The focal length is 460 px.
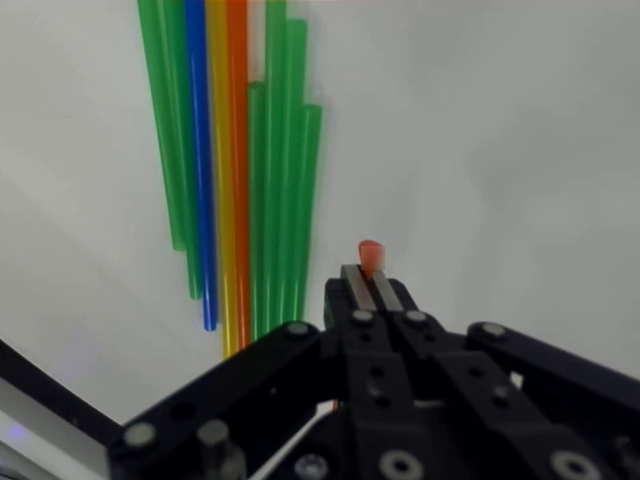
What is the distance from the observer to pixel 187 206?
9.07 inches

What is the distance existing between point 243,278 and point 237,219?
0.040m

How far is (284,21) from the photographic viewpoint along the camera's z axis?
16.9 centimetres

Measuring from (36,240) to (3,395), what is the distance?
22.7 centimetres

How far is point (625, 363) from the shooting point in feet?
0.758

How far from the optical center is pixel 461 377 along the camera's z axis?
9.8 cm

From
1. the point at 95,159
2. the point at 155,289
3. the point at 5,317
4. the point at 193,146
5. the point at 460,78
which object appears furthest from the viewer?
the point at 5,317

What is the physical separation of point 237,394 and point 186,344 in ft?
0.766

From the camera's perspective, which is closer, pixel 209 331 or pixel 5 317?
pixel 209 331

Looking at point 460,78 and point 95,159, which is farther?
point 95,159

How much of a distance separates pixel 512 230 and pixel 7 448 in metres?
0.524

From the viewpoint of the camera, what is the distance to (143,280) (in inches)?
11.06

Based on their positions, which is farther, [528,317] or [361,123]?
[528,317]

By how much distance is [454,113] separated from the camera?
179mm

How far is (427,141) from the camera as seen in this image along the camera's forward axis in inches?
7.37

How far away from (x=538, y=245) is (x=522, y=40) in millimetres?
85

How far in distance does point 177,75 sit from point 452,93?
0.111m

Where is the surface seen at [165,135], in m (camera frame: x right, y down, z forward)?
(-0.073, -0.049, 0.207)

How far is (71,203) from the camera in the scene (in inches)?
10.05

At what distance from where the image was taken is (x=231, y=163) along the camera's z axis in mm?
208

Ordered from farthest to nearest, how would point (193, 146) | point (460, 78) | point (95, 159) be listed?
point (95, 159)
point (193, 146)
point (460, 78)

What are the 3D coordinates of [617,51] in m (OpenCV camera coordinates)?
(0.094, -0.060, 0.156)

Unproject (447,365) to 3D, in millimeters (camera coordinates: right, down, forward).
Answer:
(27, 27, 103)
